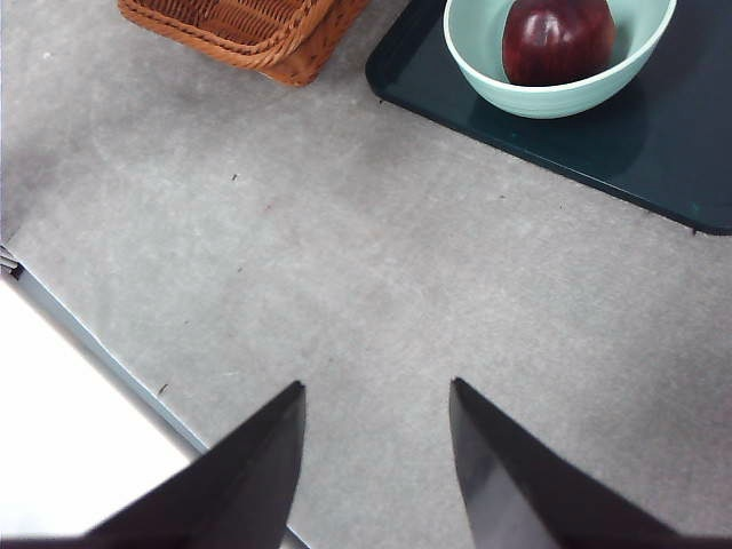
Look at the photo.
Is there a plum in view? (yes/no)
Yes
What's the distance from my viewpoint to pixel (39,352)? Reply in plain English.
The distance from the camera to pixel (39,352) is 38.2 cm.
